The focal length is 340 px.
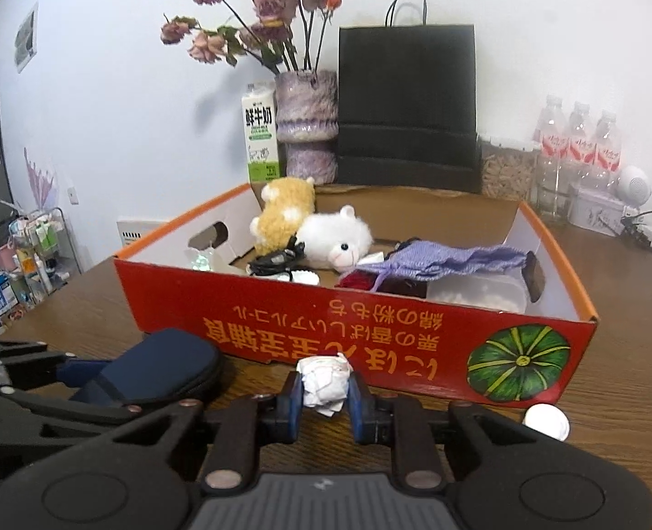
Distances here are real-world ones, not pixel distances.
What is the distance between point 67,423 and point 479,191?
635mm

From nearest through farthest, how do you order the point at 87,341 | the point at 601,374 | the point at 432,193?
the point at 601,374 → the point at 87,341 → the point at 432,193

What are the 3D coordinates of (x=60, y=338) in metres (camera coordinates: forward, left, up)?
(0.260, 0.269, -0.066)

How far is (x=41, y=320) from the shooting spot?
0.290m

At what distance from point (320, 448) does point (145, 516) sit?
144mm

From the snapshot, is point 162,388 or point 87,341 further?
point 87,341

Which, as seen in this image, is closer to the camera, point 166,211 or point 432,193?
point 432,193

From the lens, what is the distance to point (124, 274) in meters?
0.229

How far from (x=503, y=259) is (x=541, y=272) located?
0.210 feet

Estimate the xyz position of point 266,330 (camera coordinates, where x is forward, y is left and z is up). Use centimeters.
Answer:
(20.4, 3.7, -4.0)

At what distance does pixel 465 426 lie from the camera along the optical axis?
72 mm

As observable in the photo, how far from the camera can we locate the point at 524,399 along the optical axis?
0.169 meters

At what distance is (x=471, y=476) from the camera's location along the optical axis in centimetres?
5.0

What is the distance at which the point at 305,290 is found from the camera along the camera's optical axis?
18.0 cm

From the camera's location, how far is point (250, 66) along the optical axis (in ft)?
2.417

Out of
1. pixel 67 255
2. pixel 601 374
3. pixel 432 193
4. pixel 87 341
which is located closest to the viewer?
pixel 601 374

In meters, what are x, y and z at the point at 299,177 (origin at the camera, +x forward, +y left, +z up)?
(0.687, 0.053, 0.182)

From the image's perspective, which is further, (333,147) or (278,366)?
(333,147)

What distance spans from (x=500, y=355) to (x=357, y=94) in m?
0.553

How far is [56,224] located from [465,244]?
183.9cm

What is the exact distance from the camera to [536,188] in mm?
509

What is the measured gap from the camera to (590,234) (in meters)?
0.443

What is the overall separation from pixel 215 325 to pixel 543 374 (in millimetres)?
209
